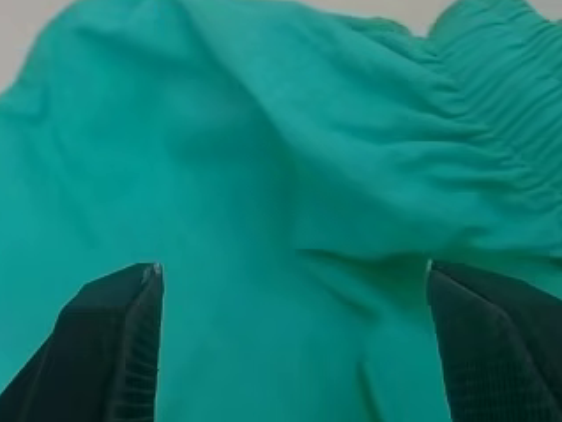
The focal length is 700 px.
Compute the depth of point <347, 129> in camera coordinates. 17.6 cm
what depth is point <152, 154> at 21.6 cm
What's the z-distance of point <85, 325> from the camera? 7.6 cm
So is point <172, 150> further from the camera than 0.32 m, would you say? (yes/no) no
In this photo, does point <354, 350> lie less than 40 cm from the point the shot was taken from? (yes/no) yes
